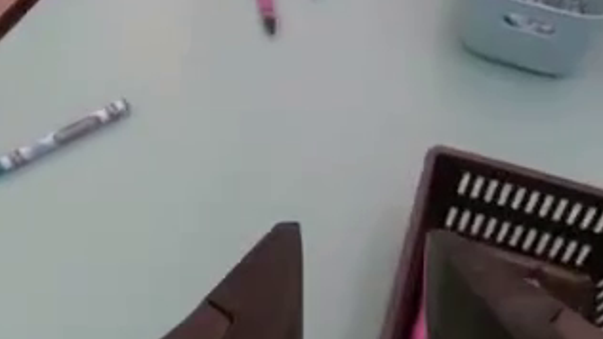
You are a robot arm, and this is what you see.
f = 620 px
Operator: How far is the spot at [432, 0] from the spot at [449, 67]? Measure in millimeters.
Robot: 74 millimeters.
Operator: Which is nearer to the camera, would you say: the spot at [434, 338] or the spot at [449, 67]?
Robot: The spot at [434, 338].
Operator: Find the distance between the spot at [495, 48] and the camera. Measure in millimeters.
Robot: 414 millimeters.
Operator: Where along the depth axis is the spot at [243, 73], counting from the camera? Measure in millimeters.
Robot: 408 millimeters.
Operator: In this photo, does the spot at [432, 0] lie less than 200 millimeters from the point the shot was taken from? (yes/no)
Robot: No.
